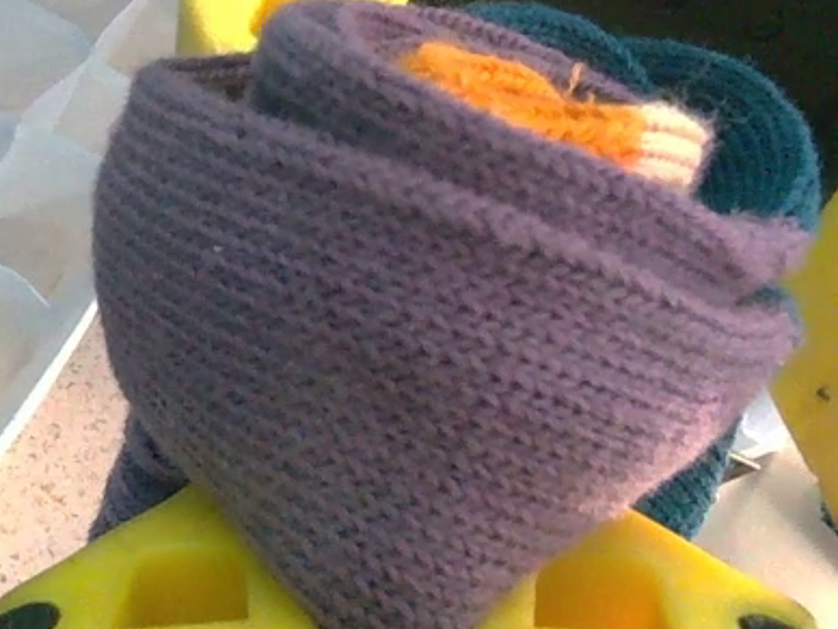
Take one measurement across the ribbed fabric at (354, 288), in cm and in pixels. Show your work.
True size ~ 4.8 cm
Edges: (133, 89), (607, 515)
Size in the image = sqrt((607 - 133)**2 + (515 - 89)**2) = 637 px
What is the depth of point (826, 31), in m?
0.139
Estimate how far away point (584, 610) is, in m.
0.068
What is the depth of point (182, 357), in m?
0.062
